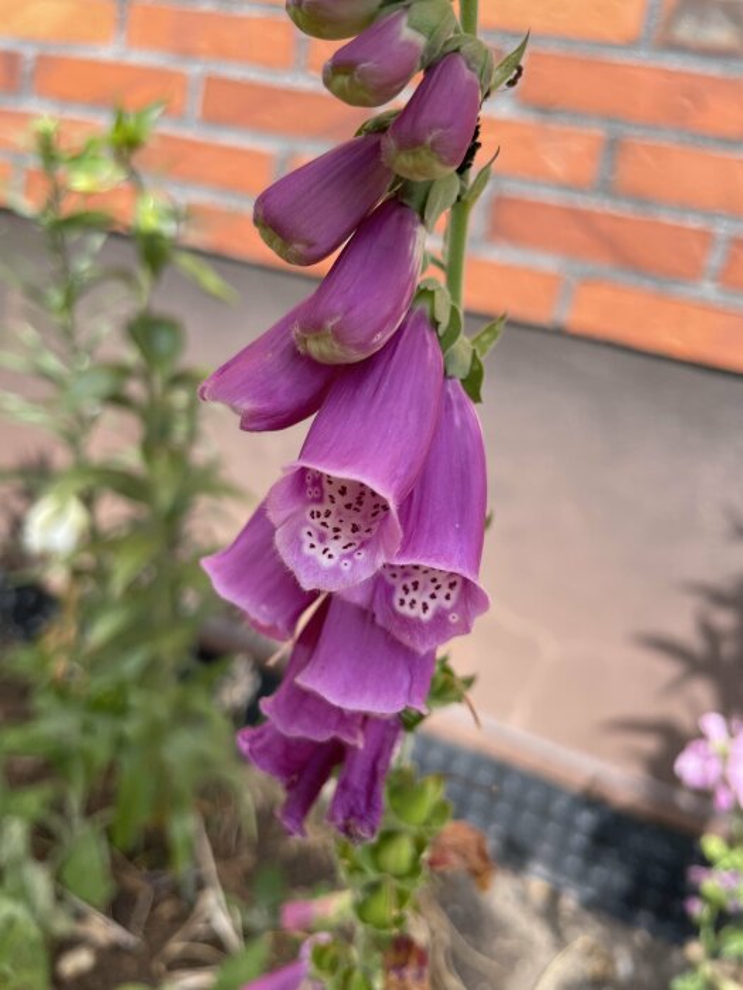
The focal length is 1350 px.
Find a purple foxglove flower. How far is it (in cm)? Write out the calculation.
Location: (361, 464)
Opposite edges: (302, 586), (423, 317)
Size in pixels = √((423 − 302)² + (586 − 317)²) = 295 px
True size ≈ 5.5 cm
Distance = focal length × true size / size in pixels = 1350 × 5.5 / 295 = 25.2 cm
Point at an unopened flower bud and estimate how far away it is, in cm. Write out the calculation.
Location: (364, 289)
Opposite edges: (319, 361), (412, 211)
Size in pixels = √((412 − 319)² + (361 − 211)²) = 176 px
True size ≈ 3.2 cm
Distance = focal length × true size / size in pixels = 1350 × 3.2 / 176 = 24.5 cm
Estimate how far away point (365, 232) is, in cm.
24.4
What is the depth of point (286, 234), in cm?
24.1
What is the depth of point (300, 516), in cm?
25.8
